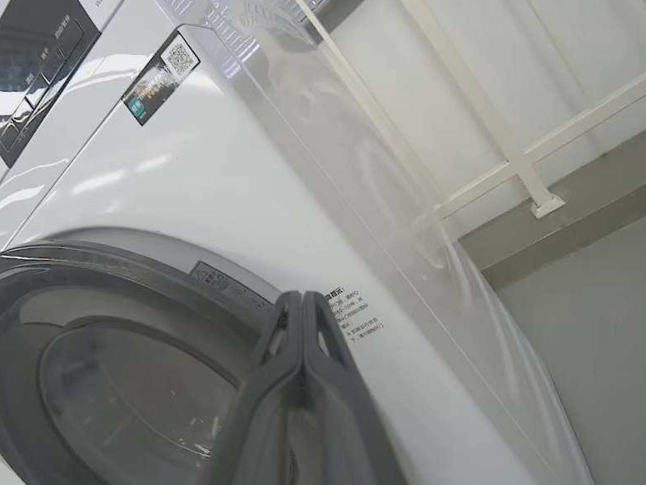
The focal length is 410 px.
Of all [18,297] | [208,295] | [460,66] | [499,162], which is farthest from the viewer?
[499,162]

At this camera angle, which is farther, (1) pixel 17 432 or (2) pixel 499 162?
(2) pixel 499 162

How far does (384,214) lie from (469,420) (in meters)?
0.18

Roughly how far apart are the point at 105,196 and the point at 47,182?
5.7cm

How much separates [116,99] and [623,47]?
1.09 metres

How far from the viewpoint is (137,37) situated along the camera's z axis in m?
0.26

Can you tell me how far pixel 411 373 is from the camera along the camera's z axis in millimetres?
316

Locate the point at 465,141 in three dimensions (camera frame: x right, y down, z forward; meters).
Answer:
(0.353, -0.251, 1.053)

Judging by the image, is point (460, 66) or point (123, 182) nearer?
point (123, 182)

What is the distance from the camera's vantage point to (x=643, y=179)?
36.04 inches

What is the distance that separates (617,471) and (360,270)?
51.5 centimetres

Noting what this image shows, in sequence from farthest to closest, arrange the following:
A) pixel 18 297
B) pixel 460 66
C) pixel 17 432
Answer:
pixel 460 66, pixel 17 432, pixel 18 297

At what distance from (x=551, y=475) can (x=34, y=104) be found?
54.1cm

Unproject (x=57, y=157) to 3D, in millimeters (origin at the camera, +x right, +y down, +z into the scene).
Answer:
(-207, -66, 305)

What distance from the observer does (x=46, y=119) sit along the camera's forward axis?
0.966 ft

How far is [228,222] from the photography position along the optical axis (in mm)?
294

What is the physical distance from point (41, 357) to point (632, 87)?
1165 mm

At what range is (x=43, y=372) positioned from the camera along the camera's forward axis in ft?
1.40

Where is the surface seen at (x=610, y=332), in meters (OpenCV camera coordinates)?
(0.488, 0.154, 0.736)

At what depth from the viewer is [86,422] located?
471 mm

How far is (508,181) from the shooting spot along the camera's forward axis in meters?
1.09

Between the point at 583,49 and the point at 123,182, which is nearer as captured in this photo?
the point at 123,182

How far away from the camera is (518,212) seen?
1.12 metres
